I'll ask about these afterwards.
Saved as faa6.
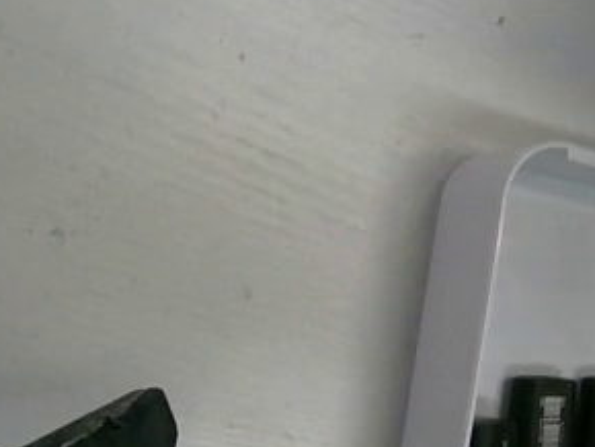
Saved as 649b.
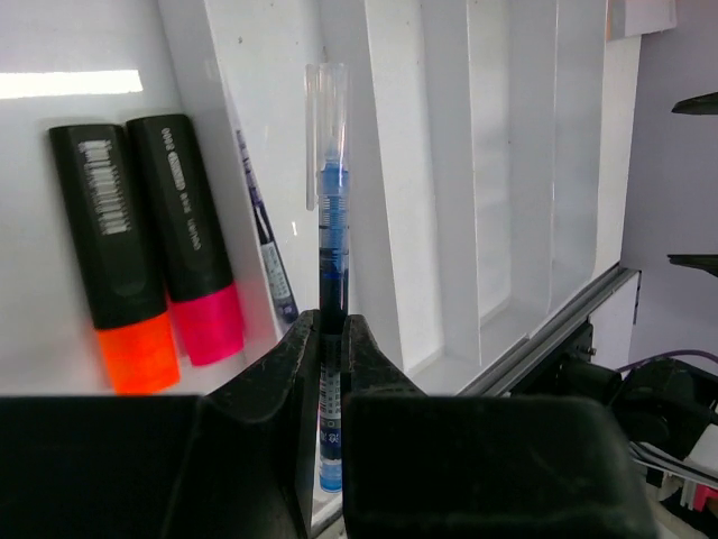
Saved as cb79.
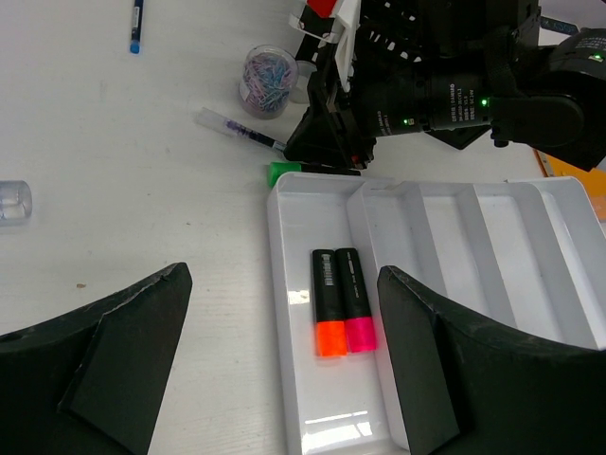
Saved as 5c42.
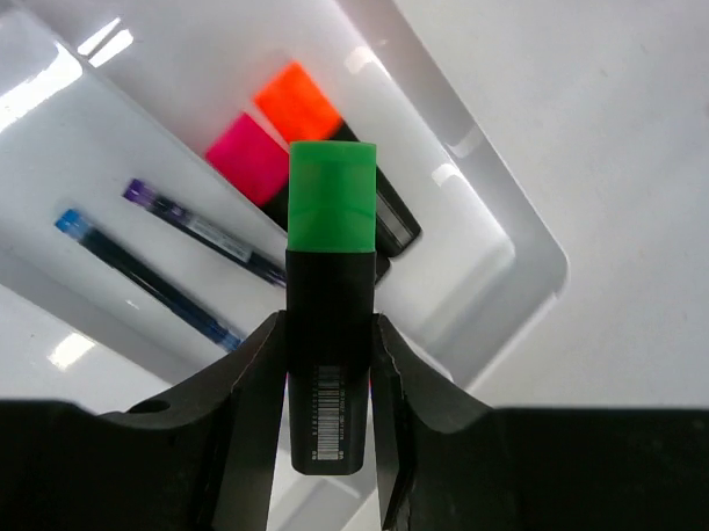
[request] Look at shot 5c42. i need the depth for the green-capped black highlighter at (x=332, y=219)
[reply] That's 12.7 centimeters.
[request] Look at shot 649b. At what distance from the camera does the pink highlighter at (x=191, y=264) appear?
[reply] 17.8 centimeters from the camera.
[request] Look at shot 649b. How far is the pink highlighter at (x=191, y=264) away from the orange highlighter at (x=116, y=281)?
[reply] About 2.8 centimeters.
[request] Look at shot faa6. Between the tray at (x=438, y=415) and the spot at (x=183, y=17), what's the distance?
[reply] They're about 13.6 centimeters apart.
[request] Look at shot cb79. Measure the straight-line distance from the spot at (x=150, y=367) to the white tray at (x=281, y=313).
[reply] Estimated: 23.6 centimeters.
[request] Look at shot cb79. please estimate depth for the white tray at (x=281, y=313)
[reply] Estimated at 34.3 centimeters.
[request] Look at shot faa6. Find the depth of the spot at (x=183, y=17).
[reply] The camera is 24.1 centimeters from the spot at (x=183, y=17).
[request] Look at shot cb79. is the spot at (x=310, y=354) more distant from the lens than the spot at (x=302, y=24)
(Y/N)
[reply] Y
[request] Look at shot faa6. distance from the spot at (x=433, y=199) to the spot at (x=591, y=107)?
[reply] Around 7.0 centimeters.
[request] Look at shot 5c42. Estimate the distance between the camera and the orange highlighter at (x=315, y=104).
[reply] Close to 20.1 centimeters.
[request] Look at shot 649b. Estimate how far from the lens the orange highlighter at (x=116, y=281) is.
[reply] Around 16.0 centimeters.
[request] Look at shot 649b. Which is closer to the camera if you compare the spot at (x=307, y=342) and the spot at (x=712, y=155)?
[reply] The spot at (x=307, y=342).
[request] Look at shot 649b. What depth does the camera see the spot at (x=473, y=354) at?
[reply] I'd estimate 32.2 centimeters.
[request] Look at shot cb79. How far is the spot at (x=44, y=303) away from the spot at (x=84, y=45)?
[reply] I'd say 27.0 centimeters.
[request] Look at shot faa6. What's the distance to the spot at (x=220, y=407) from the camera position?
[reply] The depth is 24.3 centimeters.
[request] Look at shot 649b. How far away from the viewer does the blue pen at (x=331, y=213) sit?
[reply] Close to 13.5 centimeters.
